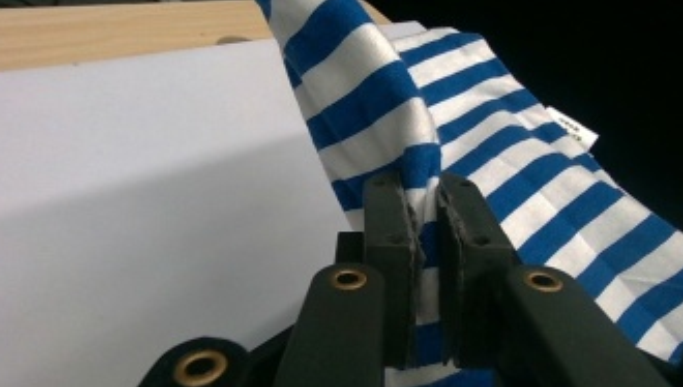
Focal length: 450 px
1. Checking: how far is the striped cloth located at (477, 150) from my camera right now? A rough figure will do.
Close to 16 centimetres.
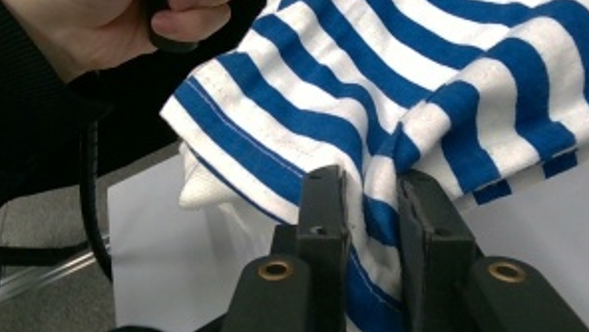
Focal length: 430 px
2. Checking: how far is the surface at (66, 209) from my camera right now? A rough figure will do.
Close to 146 centimetres.
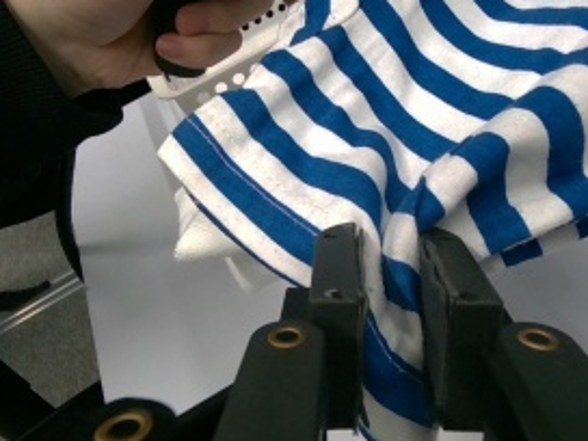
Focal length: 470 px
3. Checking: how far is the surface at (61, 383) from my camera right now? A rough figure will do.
Close to 117 centimetres.
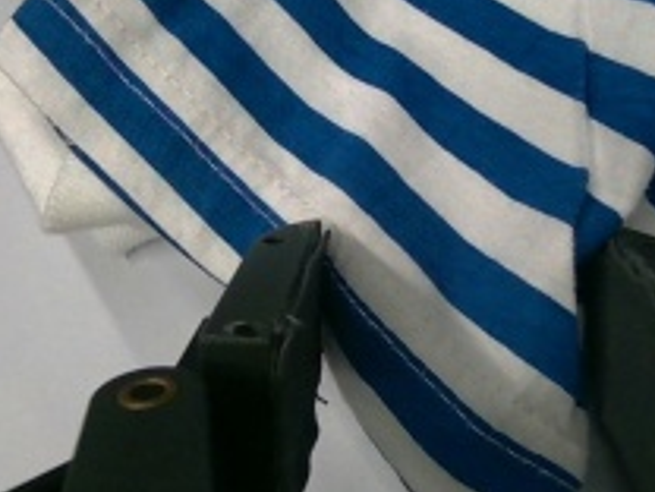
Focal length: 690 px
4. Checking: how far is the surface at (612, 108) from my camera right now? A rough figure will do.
Close to 10 centimetres.
